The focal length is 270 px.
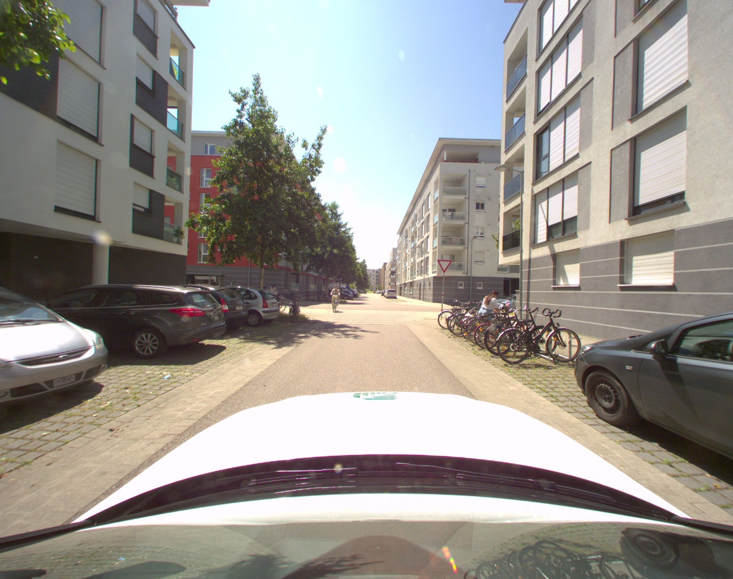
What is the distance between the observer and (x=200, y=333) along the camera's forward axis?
5.94m

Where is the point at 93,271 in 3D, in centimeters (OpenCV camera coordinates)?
(-1203, -71, 1186)

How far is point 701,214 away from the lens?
610 cm

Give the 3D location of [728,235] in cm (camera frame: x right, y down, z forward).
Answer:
(730, -105, 561)

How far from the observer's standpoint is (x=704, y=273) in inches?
235

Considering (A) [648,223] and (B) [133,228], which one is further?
(B) [133,228]

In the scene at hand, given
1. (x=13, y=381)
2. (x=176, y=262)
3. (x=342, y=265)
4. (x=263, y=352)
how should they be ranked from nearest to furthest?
1. (x=13, y=381)
2. (x=263, y=352)
3. (x=176, y=262)
4. (x=342, y=265)

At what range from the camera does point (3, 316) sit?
425cm

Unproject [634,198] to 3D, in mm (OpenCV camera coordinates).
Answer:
(7477, -2513, 7801)

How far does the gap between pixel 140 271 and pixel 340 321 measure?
33.4 feet

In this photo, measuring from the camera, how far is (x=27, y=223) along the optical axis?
8.09 metres

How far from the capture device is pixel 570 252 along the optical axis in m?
10.3

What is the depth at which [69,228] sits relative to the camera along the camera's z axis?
9.25 m

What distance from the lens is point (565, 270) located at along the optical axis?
1057 centimetres

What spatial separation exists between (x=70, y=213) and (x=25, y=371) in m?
9.78

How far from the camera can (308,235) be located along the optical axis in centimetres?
1337

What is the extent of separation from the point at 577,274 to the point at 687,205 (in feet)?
12.5

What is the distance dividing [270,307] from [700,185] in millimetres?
12706

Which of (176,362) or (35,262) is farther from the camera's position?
(35,262)

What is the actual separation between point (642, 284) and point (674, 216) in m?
1.77

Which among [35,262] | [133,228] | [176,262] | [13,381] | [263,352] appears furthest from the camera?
[176,262]

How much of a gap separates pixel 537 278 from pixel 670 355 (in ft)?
35.0

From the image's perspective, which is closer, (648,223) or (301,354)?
(301,354)
